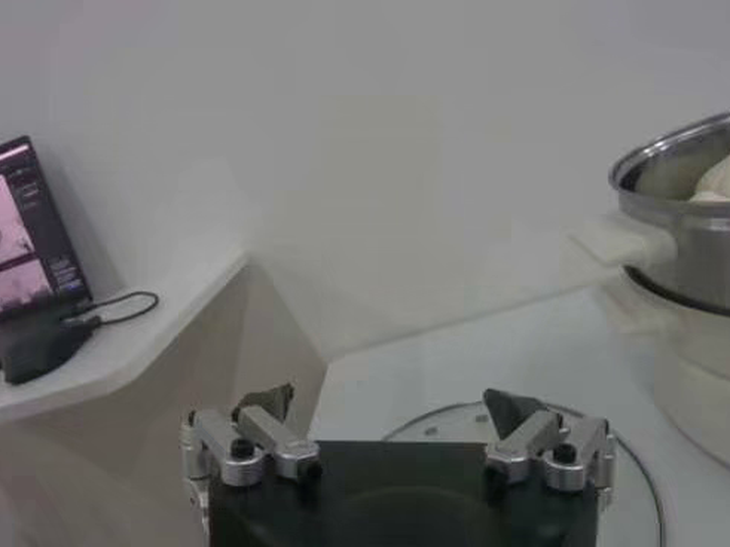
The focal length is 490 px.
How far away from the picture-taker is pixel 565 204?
672mm

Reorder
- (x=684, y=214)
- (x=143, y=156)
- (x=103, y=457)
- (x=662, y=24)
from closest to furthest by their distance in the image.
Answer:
(x=684, y=214) → (x=662, y=24) → (x=143, y=156) → (x=103, y=457)

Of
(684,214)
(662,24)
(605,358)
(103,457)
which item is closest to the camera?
(684,214)

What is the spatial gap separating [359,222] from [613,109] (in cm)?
36.6

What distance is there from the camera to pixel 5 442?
88.6 cm

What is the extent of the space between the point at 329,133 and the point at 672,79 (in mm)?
445

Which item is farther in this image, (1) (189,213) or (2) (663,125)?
(1) (189,213)

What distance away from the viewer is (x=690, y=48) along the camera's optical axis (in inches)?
23.65

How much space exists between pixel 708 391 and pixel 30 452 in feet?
3.41

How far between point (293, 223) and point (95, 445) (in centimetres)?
54.8

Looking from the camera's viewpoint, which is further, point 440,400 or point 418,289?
point 418,289

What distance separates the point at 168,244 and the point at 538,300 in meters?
0.56

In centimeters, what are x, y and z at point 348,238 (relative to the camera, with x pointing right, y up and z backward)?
(-2.4, 5.1, -71.8)

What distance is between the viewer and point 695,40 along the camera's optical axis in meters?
0.60

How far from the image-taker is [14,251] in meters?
0.74

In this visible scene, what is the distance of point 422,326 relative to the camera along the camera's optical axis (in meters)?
0.74

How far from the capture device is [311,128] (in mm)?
682

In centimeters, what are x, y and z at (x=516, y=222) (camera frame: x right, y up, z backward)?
(21.2, 7.2, -68.6)

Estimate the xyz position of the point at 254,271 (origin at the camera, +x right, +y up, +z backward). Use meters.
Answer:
(-0.167, 0.003, -0.747)

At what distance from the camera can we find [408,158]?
0.68 meters

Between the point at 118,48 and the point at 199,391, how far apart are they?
527mm

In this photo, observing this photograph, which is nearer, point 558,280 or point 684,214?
point 684,214

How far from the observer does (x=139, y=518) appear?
2.947 feet
